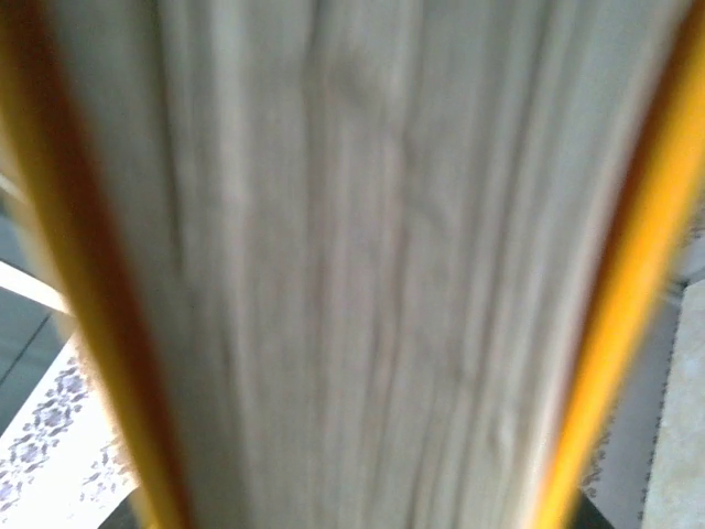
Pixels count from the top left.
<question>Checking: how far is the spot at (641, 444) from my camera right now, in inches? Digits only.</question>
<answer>27.0</answer>
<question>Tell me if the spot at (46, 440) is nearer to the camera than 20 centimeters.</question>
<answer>no</answer>
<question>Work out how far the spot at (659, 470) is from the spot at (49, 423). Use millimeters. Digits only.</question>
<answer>782</answer>
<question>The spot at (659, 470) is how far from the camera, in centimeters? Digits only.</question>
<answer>60.9</answer>
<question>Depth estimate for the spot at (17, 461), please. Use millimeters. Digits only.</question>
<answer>433</answer>
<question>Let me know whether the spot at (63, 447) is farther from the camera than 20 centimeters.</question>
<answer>yes</answer>
